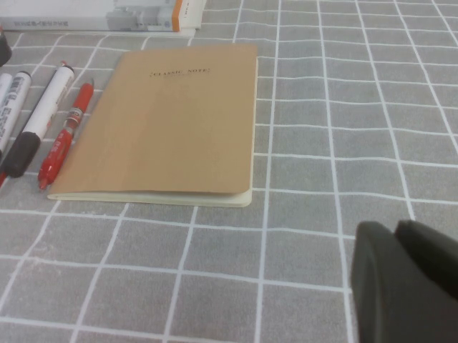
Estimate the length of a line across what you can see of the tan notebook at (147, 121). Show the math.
Real size ~ 13.7 cm
Edge pixels: (89, 119), (255, 126)
Size in pixels = sqrt((255 - 89)**2 + (126 - 119)**2) = 166 px
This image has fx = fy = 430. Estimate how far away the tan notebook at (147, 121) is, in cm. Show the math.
Depth = focal length * real size / size in pixels = 430 * 13.7 / 166 = 35.5 cm
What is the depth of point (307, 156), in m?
0.324
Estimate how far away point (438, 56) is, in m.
0.426
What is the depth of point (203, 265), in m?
0.258
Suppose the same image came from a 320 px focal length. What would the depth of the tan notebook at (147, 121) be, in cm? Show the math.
Depth = focal length * real size / size in pixels = 320 * 13.7 / 166 = 26.4 cm
